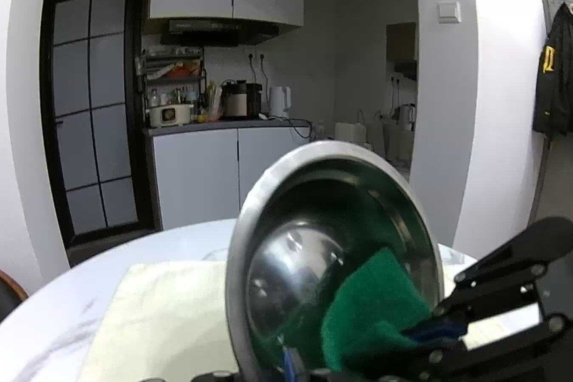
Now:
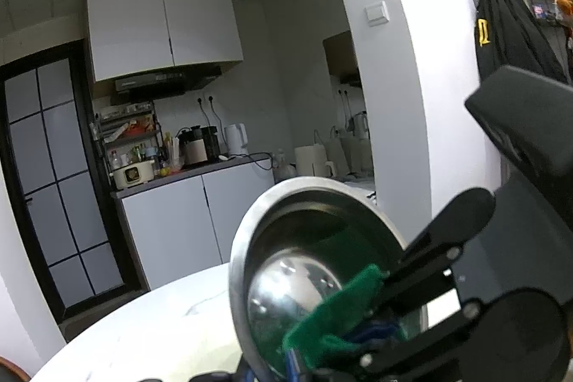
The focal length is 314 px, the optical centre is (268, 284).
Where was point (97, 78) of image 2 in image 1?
[151, 15]
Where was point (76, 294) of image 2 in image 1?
[89, 223]
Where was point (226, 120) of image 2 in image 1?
[273, 80]
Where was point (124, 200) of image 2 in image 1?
[155, 138]
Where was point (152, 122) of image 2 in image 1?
[198, 67]
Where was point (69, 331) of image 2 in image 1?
[74, 257]
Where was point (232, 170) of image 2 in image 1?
[269, 131]
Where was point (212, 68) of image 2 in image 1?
[270, 27]
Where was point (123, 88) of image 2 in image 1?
[176, 29]
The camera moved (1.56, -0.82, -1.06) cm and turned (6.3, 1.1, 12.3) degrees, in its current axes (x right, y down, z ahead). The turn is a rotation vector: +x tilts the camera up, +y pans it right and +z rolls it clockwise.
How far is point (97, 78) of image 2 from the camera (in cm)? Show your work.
In image 1: (151, 15)
Lens distortion: too large to triangulate
Depth by eye ≈ 122.7 cm
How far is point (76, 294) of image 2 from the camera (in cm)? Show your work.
In image 1: (89, 223)
Lens distortion: too large to triangulate
Depth by eye ≈ 192.6 cm
